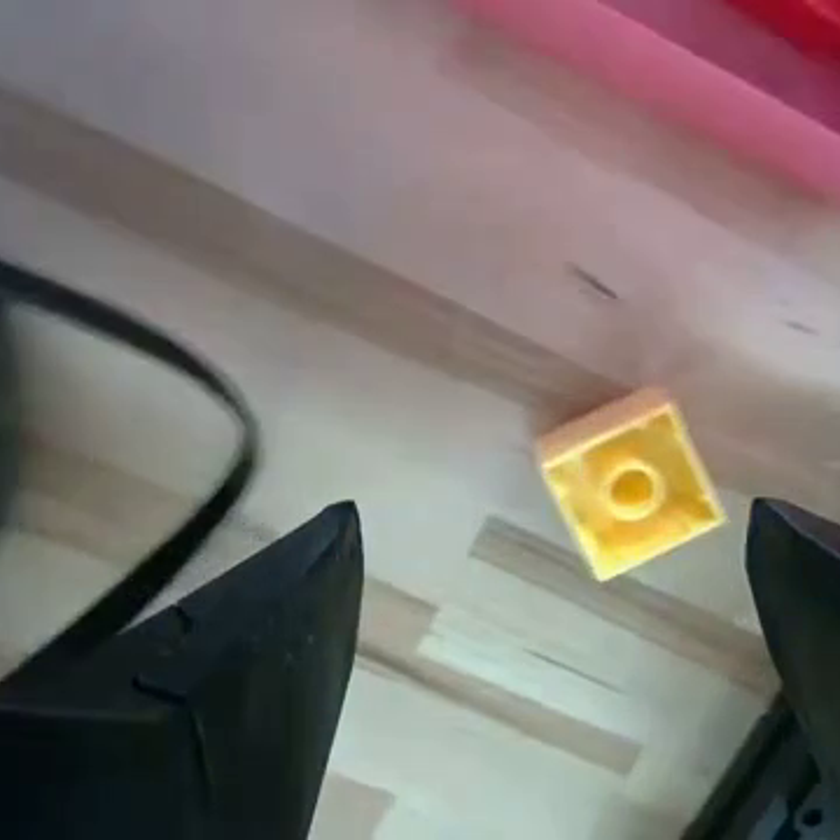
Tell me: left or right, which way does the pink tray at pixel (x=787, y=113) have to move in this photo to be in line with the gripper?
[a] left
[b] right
a
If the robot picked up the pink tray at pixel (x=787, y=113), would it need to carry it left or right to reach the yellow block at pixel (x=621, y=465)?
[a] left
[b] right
a
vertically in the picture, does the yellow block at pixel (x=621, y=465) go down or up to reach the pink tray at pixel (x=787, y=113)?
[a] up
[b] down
a
